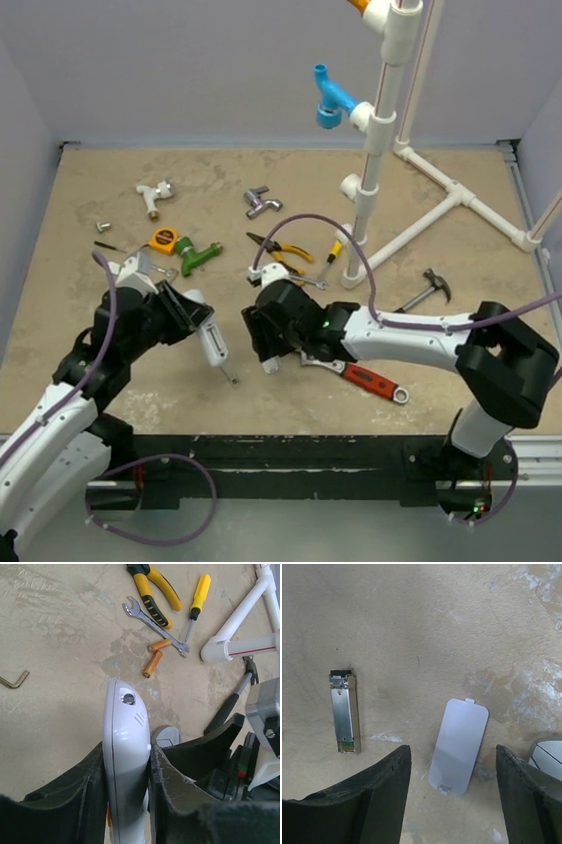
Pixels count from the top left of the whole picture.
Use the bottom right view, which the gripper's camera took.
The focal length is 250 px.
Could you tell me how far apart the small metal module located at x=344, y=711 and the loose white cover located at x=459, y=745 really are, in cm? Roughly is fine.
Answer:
approx. 8 cm
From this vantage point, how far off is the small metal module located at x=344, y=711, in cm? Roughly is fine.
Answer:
approx. 17 cm
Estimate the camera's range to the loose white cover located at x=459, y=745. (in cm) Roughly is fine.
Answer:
approx. 16 cm
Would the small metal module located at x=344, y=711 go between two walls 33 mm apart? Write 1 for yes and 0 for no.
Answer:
1
